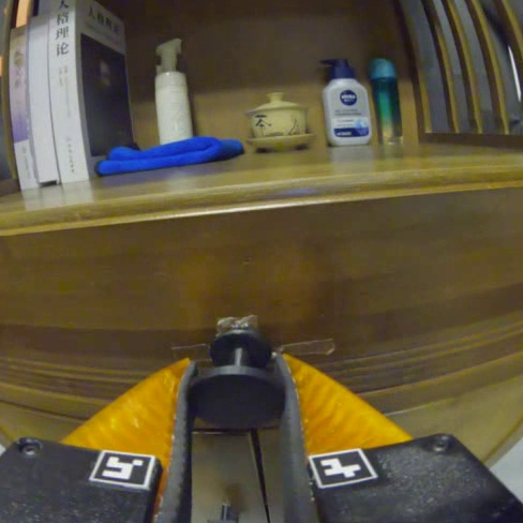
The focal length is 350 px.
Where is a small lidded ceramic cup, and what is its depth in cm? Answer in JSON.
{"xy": [277, 120], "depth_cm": 39.1}
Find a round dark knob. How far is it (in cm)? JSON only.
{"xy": [238, 384], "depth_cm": 10.9}
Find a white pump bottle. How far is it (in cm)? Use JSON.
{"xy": [173, 98], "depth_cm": 41.5}
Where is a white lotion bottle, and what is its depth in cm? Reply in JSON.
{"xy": [345, 104], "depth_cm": 41.3}
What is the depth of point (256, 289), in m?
0.142
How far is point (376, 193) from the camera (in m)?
0.131
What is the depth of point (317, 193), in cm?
13.4
